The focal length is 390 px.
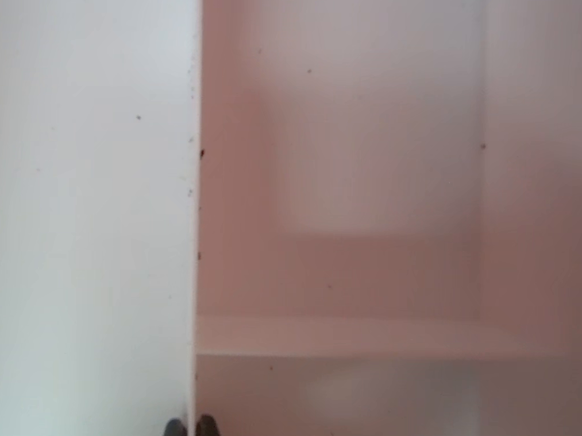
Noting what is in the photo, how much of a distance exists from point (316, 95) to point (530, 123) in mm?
48

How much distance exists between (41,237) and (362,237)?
78mm

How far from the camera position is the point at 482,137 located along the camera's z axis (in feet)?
0.34

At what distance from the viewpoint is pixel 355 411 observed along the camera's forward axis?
9.9 centimetres

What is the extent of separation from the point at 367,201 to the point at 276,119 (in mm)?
29

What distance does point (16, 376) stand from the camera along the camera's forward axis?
0.267ft

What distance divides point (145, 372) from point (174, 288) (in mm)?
20

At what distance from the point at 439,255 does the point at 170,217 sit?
0.211 feet

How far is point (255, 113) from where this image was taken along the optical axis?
9.4cm

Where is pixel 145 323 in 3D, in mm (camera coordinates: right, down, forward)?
(-36, 24, 88)

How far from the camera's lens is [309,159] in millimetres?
97

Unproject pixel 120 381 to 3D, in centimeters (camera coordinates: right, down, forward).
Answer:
(-4.1, 3.8, 8.7)

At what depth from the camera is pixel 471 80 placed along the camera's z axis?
0.341 ft

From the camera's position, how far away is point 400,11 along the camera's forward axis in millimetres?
102

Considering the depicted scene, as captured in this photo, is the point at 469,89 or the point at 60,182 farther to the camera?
the point at 469,89

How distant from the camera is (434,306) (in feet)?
0.34

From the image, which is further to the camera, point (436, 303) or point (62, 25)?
point (436, 303)

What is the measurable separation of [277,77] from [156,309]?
0.06 metres

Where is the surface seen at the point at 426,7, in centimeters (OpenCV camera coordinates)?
(3.0, -4.7, 10.3)

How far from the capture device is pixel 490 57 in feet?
0.34

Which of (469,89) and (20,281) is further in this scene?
(469,89)
